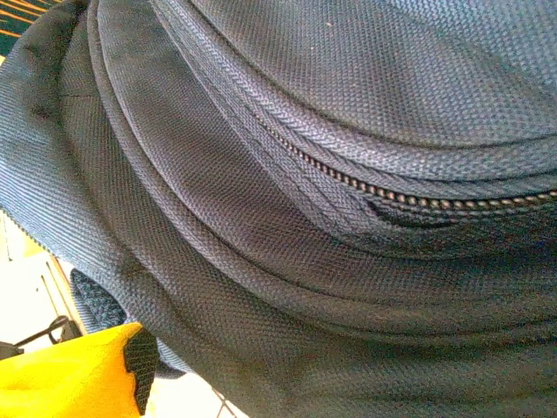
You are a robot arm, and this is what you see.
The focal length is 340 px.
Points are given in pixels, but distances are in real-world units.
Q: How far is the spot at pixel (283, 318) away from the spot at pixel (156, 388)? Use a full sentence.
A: Between the spot at pixel (283, 318) and the spot at pixel (156, 388), the distance is 13.3 in.
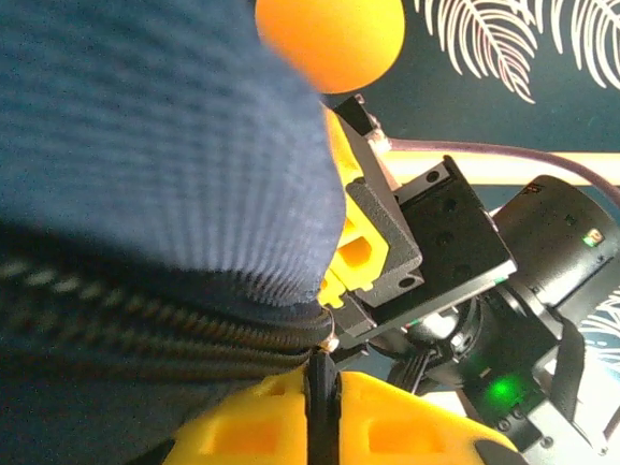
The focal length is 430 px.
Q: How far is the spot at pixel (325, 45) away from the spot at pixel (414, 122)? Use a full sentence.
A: Between the spot at pixel (325, 45) and the spot at pixel (414, 122), the distance is 5.8 in.
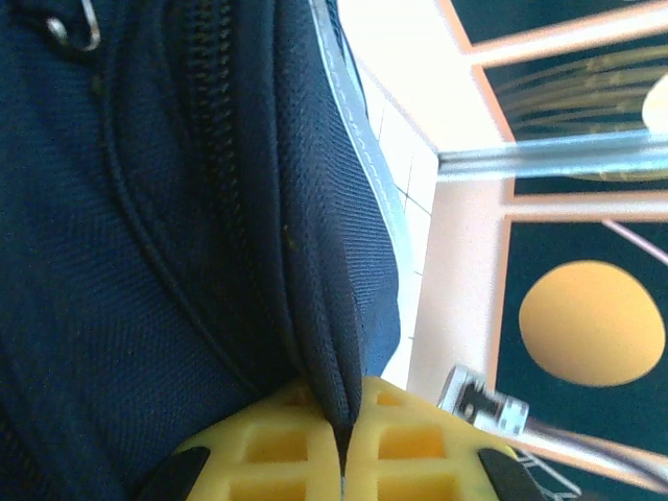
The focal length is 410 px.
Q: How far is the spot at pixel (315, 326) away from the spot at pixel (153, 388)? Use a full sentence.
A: Between the spot at pixel (315, 326) and the spot at pixel (153, 388), the distance is 1.1 in.
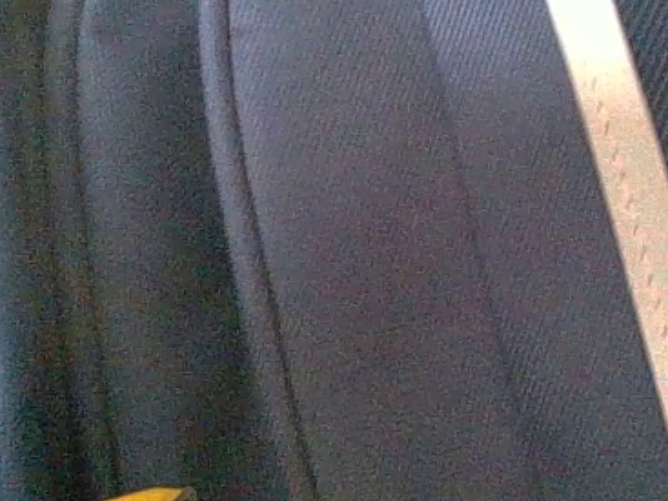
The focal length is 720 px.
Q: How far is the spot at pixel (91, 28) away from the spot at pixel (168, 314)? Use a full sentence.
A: Between the spot at pixel (91, 28) and the spot at pixel (168, 314), the distance is 1.9 in.
